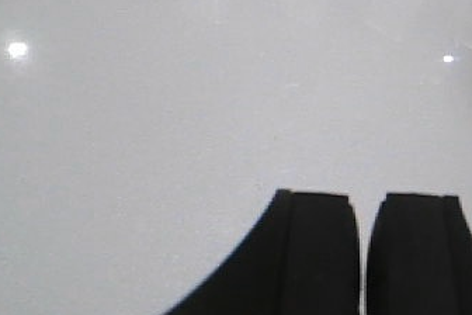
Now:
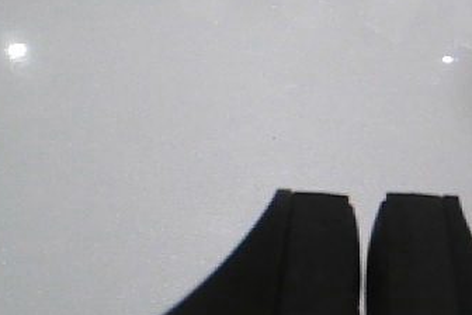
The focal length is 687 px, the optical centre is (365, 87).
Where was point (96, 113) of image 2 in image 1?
[97, 112]
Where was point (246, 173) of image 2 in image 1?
[248, 173]
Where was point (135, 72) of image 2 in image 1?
[136, 71]
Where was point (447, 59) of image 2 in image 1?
[448, 59]
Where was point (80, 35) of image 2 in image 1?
[81, 34]
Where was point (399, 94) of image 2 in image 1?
[401, 94]
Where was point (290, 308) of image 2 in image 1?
on the gripper
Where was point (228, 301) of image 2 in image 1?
on the gripper
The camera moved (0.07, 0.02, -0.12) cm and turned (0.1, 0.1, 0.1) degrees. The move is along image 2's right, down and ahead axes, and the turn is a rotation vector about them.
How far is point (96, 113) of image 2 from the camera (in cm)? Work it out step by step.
Match in image 1: (97, 112)
Lens distortion: small
Corrected for the turn = (97, 112) rotated by (-0.1, -0.1, -0.1) degrees = (96, 114)
Disparity in y = 114 - 113 = 1 px, too small to triangulate
Depth by eye ≈ 47.5 cm
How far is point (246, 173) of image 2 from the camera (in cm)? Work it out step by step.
Match in image 1: (248, 173)
Lens distortion: small
Corrected for the turn = (248, 173) rotated by (-0.1, -0.1, -0.1) degrees = (247, 174)
Disparity in x = 247 - 246 = 1 px, too small to triangulate
Depth by eye ≈ 43.6 cm
